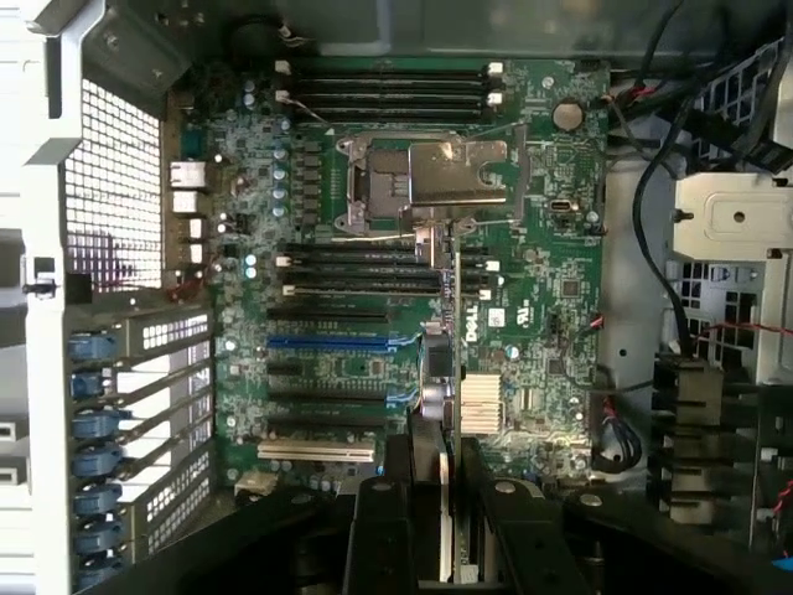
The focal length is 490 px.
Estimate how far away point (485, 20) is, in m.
0.296
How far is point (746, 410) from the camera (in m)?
0.276
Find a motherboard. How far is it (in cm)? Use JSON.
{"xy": [545, 311], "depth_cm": 35.3}
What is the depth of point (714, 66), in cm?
31.9
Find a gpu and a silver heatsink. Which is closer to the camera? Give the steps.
Gpu: at (446, 497), depth ≈ 12.4 cm
Silver heatsink: at (482, 402), depth ≈ 35.4 cm
Comparison: 12.4 < 35.4
Answer: gpu
